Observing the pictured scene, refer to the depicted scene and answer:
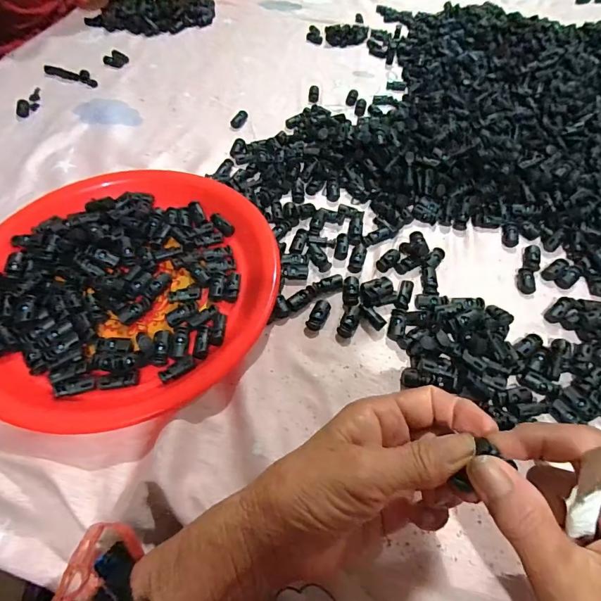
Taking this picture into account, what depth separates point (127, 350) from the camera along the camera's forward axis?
310mm

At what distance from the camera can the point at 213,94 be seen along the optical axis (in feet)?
1.782

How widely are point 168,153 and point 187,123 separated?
64 mm

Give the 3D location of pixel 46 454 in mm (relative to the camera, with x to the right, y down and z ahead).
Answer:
(-172, 105, 269)

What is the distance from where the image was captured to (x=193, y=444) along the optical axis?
0.274 metres

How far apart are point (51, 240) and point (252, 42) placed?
0.469m

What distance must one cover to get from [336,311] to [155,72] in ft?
1.550

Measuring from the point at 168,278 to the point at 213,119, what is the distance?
0.261 metres

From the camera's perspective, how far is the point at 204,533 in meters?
0.198

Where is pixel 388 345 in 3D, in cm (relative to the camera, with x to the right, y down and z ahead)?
(7.4, 3.7, 33.1)

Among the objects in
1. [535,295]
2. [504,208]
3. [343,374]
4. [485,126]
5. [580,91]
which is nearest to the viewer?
[343,374]

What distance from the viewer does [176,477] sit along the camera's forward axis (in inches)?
10.21

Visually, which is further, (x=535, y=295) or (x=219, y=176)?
(x=219, y=176)

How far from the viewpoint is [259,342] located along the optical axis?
327 millimetres

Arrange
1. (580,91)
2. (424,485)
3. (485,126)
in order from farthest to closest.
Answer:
(580,91) → (485,126) → (424,485)

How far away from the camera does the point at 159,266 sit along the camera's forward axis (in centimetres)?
35.7

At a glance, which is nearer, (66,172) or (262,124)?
(66,172)

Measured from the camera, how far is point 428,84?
1.729 ft

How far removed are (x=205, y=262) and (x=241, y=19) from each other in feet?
1.751

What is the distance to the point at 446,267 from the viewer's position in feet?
1.238

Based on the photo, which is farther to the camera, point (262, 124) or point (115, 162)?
point (262, 124)

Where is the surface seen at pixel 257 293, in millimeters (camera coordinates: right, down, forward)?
(-36, -6, 333)

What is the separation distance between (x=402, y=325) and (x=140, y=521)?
0.774 ft
